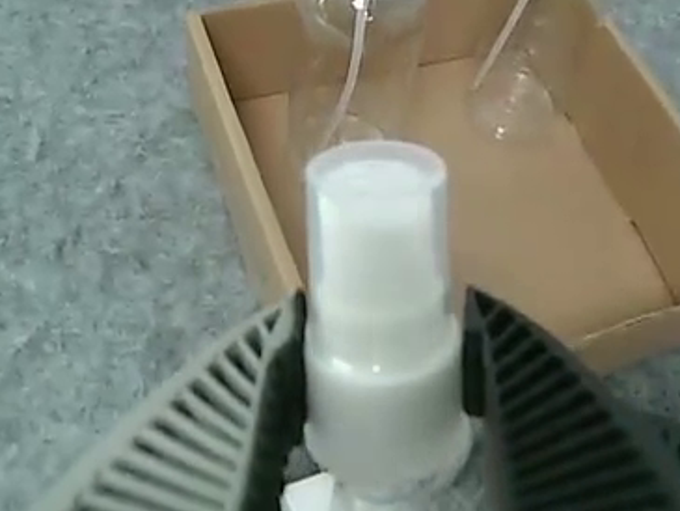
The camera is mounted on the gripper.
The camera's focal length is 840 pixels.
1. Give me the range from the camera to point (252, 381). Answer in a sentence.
I'd estimate 0.110 m.
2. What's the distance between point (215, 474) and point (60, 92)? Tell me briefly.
Estimated: 0.261 m.
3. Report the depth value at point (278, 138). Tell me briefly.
Maybe 0.322 m.
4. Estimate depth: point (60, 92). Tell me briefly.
About 0.323 m.
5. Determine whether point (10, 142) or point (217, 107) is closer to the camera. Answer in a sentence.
Point (217, 107) is nearer.
